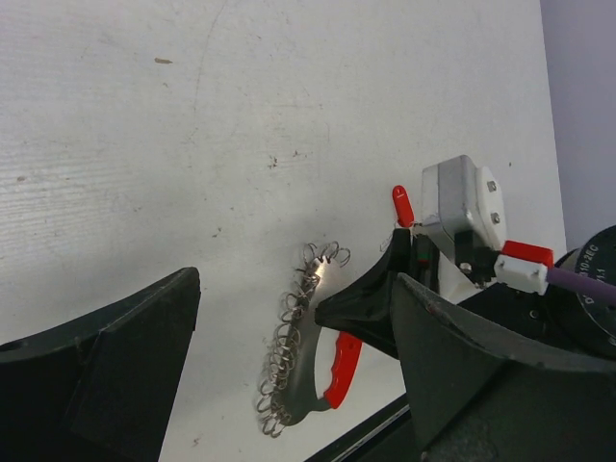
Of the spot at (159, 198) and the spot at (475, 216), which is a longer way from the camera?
spot at (159, 198)

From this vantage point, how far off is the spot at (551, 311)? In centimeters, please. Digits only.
20.4

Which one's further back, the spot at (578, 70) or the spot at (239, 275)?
spot at (578, 70)

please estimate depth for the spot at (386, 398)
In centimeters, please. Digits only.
40.3

